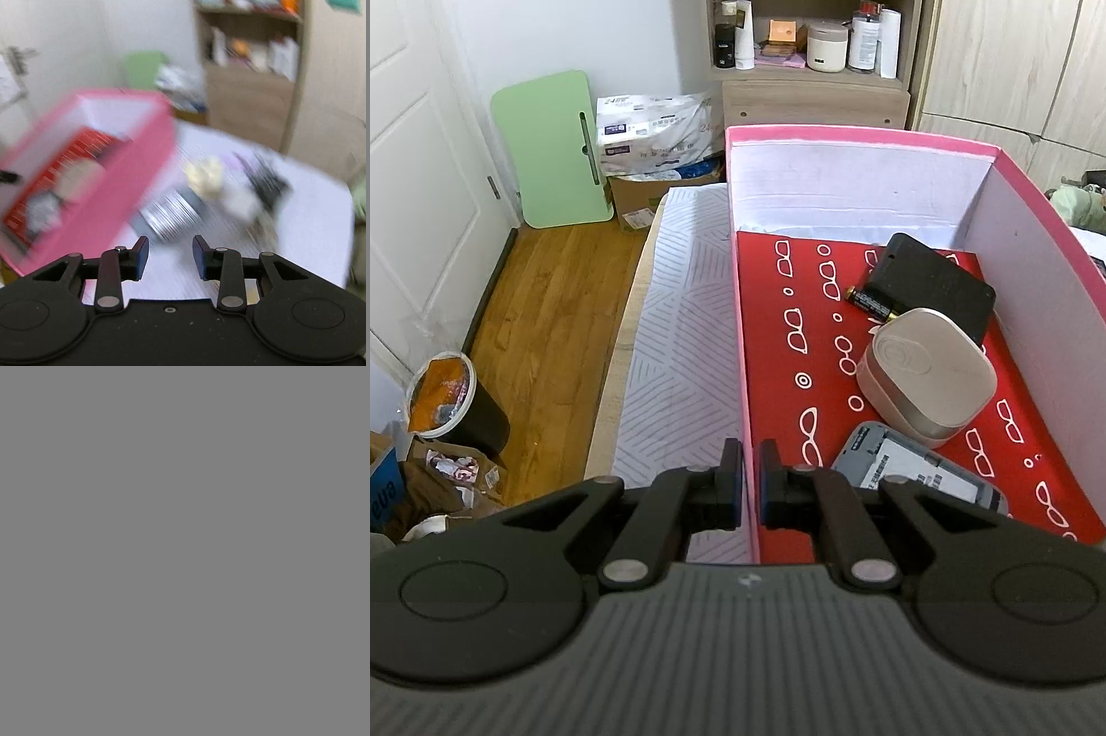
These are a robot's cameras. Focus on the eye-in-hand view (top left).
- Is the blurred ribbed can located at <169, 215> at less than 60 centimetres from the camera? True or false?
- True.
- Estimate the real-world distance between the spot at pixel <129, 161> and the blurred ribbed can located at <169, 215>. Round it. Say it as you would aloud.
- Nine centimetres.
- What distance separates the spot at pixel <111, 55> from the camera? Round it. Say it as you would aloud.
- One hundred thirty-five centimetres.
